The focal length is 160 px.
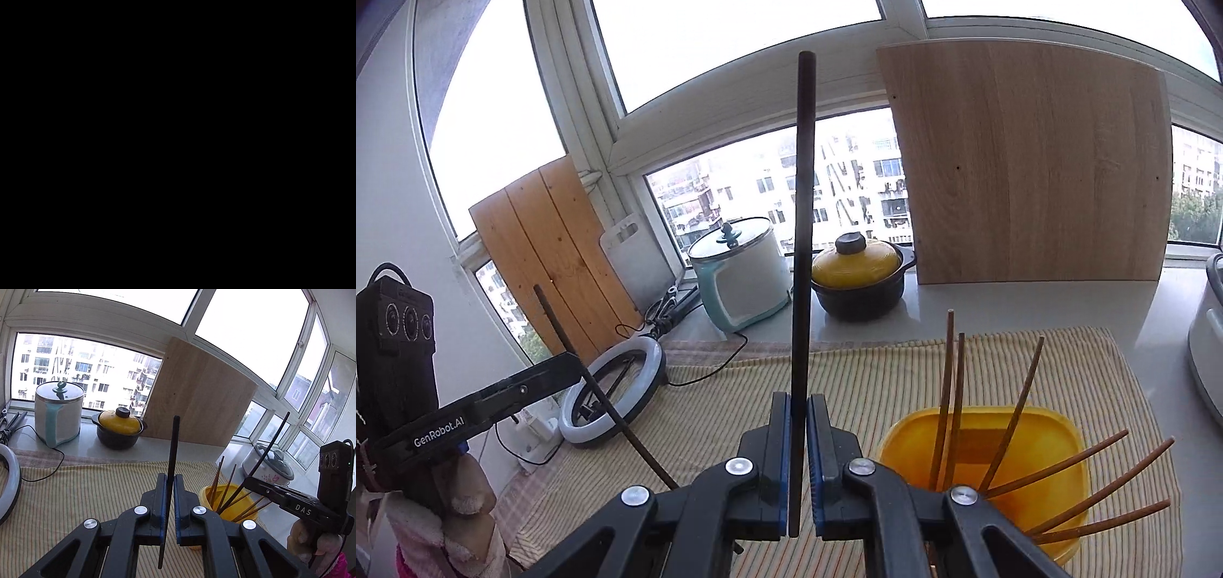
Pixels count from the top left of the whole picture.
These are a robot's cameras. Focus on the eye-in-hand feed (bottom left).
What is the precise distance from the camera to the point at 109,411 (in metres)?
0.499

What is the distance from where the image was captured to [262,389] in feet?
2.748

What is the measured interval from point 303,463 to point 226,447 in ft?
3.920

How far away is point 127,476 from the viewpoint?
0.424m

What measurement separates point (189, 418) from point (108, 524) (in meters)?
0.635

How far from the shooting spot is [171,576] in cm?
23.1

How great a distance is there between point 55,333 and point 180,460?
0.639 m

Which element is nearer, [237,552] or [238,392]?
[237,552]

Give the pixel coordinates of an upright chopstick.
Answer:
(171,470)

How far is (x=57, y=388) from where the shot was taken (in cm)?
35.9

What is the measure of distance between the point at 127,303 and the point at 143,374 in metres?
0.291

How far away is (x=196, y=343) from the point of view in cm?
57.5

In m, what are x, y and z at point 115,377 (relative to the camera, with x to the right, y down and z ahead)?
(-0.234, -0.216, 0.553)

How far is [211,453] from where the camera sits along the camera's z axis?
0.770 metres

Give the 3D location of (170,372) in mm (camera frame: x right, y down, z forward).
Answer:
(-27, -216, 543)

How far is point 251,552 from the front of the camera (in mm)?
49

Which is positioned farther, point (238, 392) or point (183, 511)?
point (238, 392)

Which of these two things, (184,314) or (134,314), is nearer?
(134,314)
